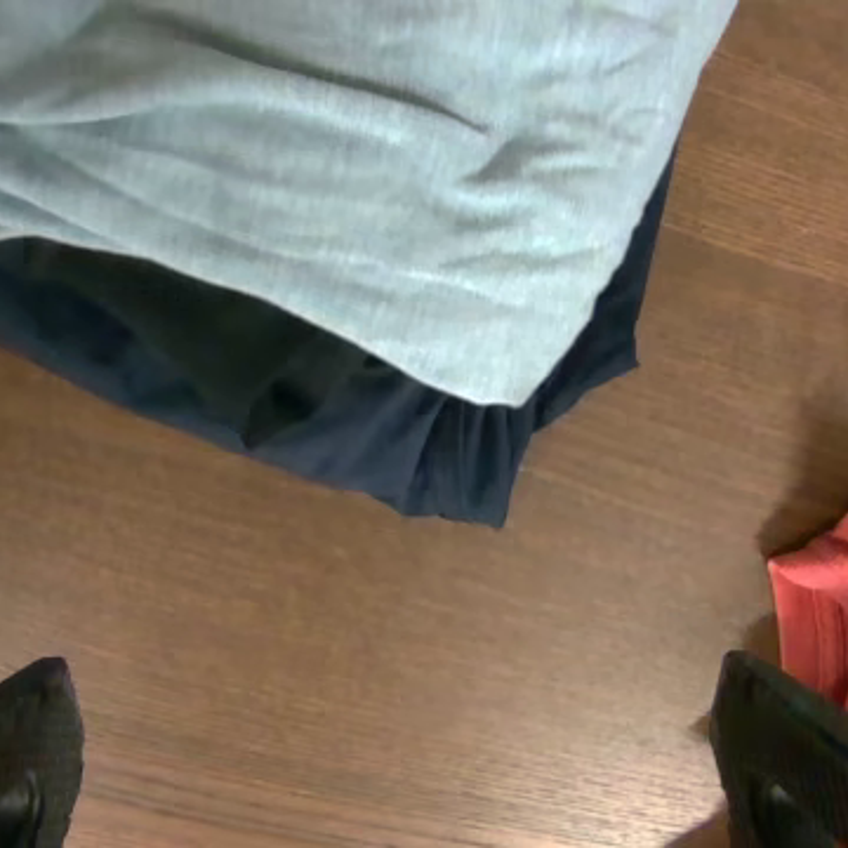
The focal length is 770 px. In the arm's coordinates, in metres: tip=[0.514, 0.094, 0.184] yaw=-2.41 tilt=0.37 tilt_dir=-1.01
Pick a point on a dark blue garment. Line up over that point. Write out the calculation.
Dark blue garment: pixel (403, 444)
Where the gripper would land: (368, 483)
Gap right in the image ≈ 0.012 m
Gap up in the image ≈ 0.013 m
Image right, in the arm's axes = (cos(yaw), sin(yaw)) = (cos(-2.41), sin(-2.41)) = (-0.744, -0.668)
Image up, in the arm's axes = (-sin(yaw), cos(yaw)) = (0.668, -0.744)
Move = gap right × image right + gap up × image up = 0.012 × (-0.744, -0.668) + 0.013 × (0.668, -0.744) = (0.000, -0.018) m
New position = tip + move = (0.514, 0.094) + (0.000, -0.018) = (0.514, 0.076) m
Length of the move = √(0.000² + (-0.018)²) = 0.018 m
Lined up before moving (within 0.02 m)? 0.018 < 0.02, so yes
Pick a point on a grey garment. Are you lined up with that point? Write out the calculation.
Grey garment: pixel (382, 161)
Where the gripper would land: (368, 483)
Gap right in the image ≈ 0.002 m
Gap up in the image ≈ 0.089 m
Image right, in the arm's axes = (cos(yaw), sin(yaw)) = (cos(-2.41), sin(-2.41)) = (-0.744, -0.668)
Image up, in the arm's axes = (-sin(yaw), cos(yaw)) = (0.668, -0.744)
Move = gap right × image right + gap up × image up = 0.002 × (-0.744, -0.668) + 0.089 × (0.668, -0.744) = (0.058, -0.068) m
New position = tip + move = (0.514, 0.094) + (0.058, -0.068) = (0.572, 0.026) m
Length of the move = √(0.058² + (-0.068)²) = 0.089 m
Lined up (within 0.02 m)? 0.089 ≥ 0.02, so no
